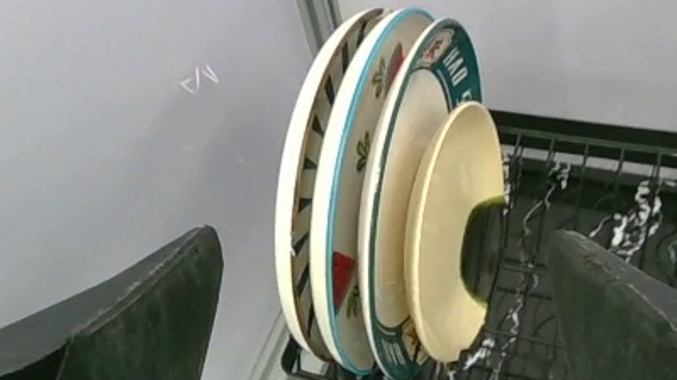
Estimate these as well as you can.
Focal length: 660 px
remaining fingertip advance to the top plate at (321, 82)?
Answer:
The top plate at (321, 82): 14.1 cm.
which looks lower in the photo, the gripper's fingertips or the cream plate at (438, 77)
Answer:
The gripper's fingertips are lower in the photo.
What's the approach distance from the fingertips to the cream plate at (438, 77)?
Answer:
Something like 21.5 cm.
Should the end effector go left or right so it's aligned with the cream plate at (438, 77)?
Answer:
Easy: right.
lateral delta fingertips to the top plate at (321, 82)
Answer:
I'd say 3.4 cm left.
